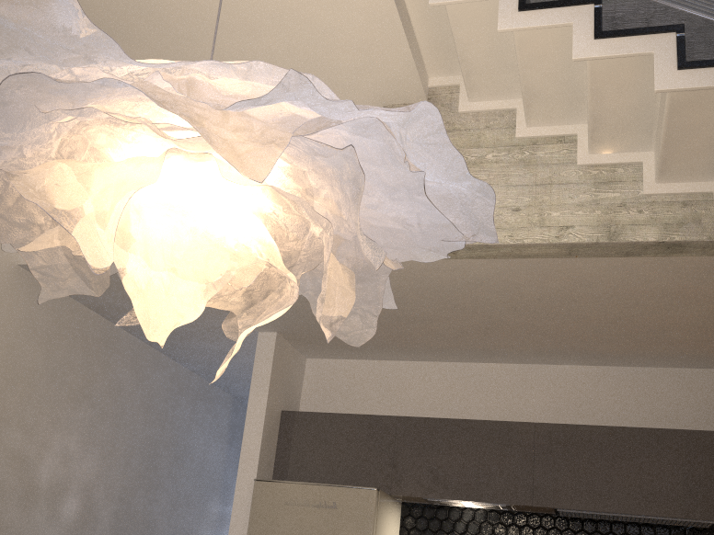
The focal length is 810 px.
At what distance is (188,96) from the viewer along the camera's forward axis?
1.26 meters

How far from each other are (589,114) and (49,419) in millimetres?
3732

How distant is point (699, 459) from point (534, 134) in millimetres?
2302

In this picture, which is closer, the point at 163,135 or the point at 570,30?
the point at 163,135

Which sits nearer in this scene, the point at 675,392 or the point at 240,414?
the point at 675,392

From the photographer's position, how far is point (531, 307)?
4.67 metres

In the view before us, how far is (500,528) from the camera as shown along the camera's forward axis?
534 cm

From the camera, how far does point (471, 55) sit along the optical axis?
3874mm

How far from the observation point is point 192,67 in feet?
4.77

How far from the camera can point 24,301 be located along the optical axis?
4.94 m

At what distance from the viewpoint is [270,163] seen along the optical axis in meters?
1.21

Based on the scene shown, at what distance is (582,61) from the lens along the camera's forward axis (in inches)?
140

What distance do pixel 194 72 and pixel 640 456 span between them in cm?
431

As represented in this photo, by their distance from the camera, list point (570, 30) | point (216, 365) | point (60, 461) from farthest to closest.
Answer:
point (216, 365) → point (60, 461) → point (570, 30)

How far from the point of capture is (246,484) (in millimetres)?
5267

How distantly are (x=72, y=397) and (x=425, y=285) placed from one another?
2556 mm

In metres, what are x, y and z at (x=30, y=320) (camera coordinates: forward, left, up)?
(4.99, 2.02, -0.33)

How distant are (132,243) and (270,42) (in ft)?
9.29

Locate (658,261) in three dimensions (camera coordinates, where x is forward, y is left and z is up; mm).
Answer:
(3918, -1433, 27)

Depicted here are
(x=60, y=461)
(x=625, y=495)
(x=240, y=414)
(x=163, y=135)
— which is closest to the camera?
(x=163, y=135)

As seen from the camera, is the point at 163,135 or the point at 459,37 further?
the point at 459,37

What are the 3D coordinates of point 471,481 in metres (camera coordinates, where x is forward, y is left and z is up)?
(5.18, -0.73, -1.37)

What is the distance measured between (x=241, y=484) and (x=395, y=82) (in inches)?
109
